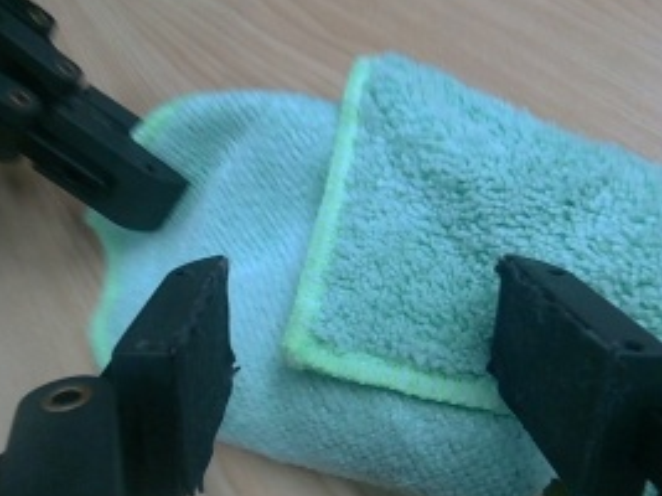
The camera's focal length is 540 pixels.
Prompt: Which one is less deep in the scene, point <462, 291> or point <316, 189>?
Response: The closer one is point <462, 291>.

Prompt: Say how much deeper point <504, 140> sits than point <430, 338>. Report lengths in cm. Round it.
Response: It's 2 centimeters farther away.

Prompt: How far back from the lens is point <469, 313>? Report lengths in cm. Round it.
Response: Estimated at 11 centimeters.

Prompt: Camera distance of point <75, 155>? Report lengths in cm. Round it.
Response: Estimated at 15 centimeters.

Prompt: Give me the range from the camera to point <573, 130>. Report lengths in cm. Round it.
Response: About 19 centimeters.

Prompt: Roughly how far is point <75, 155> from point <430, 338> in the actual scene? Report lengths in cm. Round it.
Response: Roughly 11 centimeters in a straight line.

